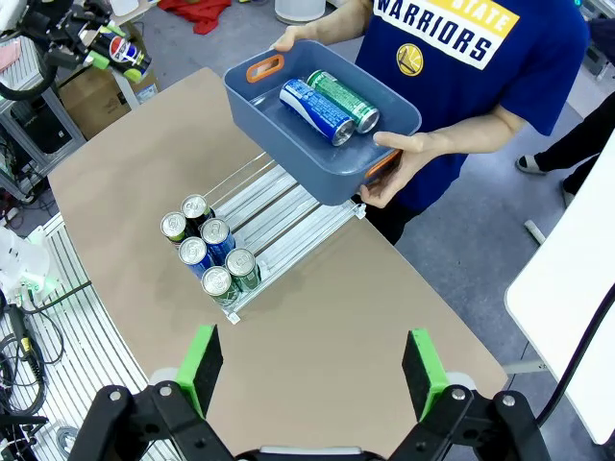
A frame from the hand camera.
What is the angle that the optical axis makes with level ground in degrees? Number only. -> 67
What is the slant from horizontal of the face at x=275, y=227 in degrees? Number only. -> 1
